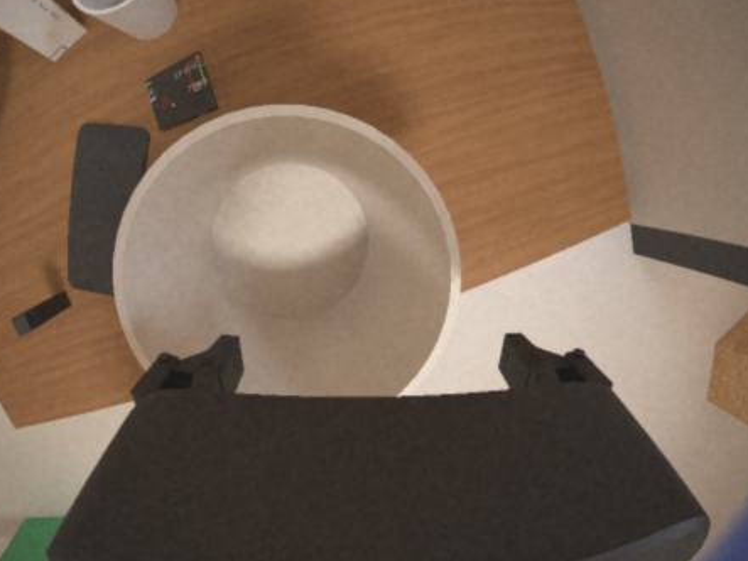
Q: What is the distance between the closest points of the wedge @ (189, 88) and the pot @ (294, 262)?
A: roughly 5.3 cm
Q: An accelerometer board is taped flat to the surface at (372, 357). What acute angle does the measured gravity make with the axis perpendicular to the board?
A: roughly 85 deg
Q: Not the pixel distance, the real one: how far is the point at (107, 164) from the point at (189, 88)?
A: roughly 9.2 cm
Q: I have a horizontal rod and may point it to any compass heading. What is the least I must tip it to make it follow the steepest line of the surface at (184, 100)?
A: roughly 15 deg
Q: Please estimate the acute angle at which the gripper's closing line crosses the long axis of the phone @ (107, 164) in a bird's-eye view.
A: roughly 80 deg
